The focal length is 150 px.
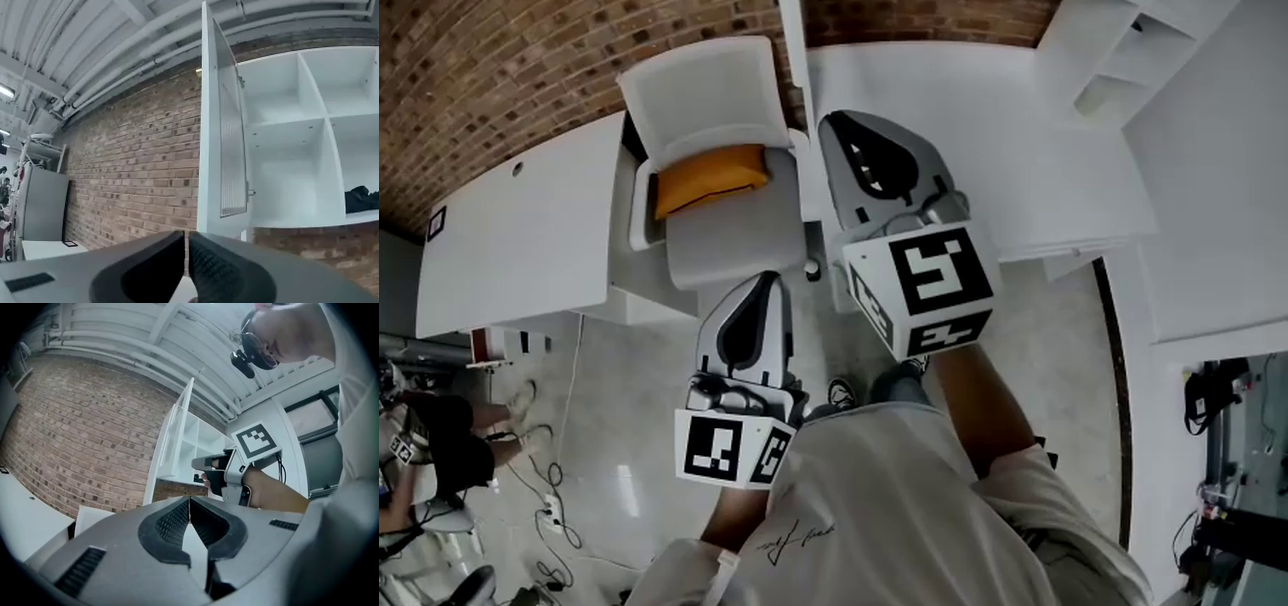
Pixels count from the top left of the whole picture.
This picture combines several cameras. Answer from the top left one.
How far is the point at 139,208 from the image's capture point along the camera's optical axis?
3.232 feet

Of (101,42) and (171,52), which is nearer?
(171,52)

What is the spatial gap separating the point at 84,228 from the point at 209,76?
1770mm

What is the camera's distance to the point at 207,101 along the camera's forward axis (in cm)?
22.4

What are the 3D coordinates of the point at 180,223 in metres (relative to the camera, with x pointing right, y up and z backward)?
(-0.051, -0.416, -0.811)

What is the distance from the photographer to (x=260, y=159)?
64.7cm

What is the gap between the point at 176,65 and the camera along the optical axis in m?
1.34

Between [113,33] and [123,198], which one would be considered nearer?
[123,198]

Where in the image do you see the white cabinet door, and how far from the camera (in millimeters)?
(221,136), 253 millimeters

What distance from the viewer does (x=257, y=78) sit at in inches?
25.25

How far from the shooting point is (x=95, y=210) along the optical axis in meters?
1.23

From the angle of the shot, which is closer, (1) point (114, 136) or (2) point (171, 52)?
(2) point (171, 52)

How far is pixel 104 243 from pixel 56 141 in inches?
115.28

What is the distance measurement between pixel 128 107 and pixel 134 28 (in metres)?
0.85

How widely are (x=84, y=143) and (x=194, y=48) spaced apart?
5.814 ft

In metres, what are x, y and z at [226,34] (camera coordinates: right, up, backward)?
(0.284, 0.909, -0.988)

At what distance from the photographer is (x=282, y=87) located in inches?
26.31

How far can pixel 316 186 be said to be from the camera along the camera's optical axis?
0.48m
